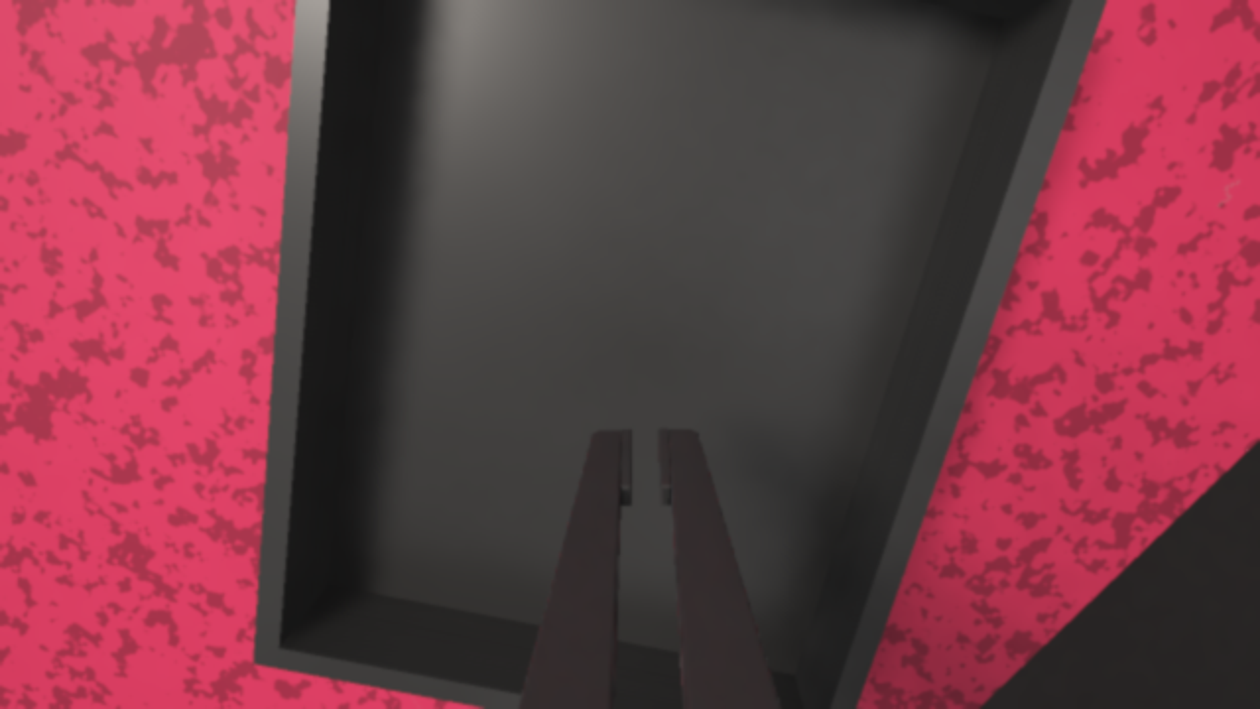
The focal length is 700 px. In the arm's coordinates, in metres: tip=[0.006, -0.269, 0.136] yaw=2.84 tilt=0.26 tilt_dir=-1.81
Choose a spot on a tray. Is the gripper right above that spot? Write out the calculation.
Tray: at (644, 292)
Going straight down, the gripper lands at: (647, 355)
Offset right in the picture ≈ -0.001 m
Offset up in the picture ≈ 0.019 m
Picture right, in the arm's axes = (cos(yaw), sin(yaw)) = (cos(2.84), sin(2.84)) = (-0.955, 0.297)
Picture up, in the arm's axes = (-sin(yaw), cos(yaw)) = (-0.297, -0.955)
Move = offset right × picture right + offset up × picture up = -0.001 × (-0.955, 0.297) + 0.019 × (-0.297, -0.955) = (-0.005, -0.018) m
New position = tip + move = (0.006, -0.269) + (-0.005, -0.018) = (0.001, -0.287) m
Length of the move = √((-0.005)² + (-0.018)²) = 0.019 m
Lined up (within 0.02 m)? 0.019 < 0.02, so yes
